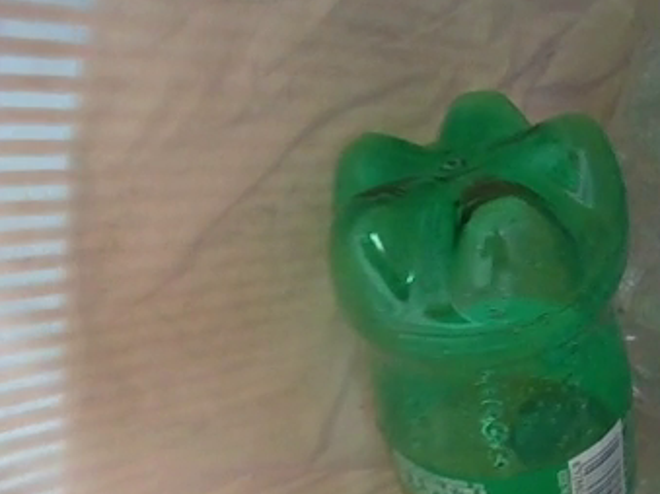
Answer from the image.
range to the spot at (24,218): 13 cm.
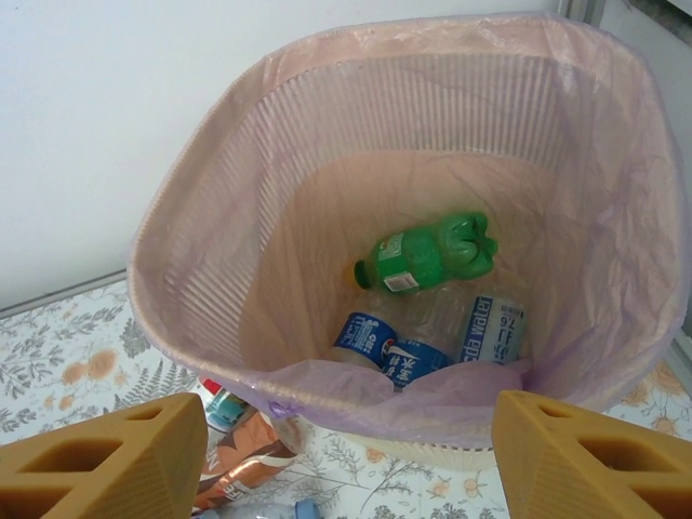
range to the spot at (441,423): 14 cm.
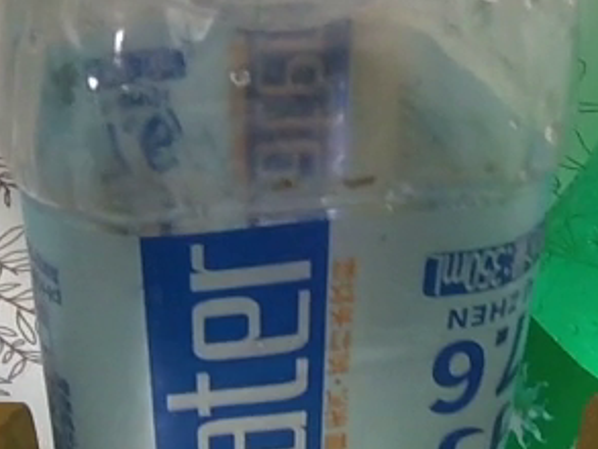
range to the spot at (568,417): 12 cm.
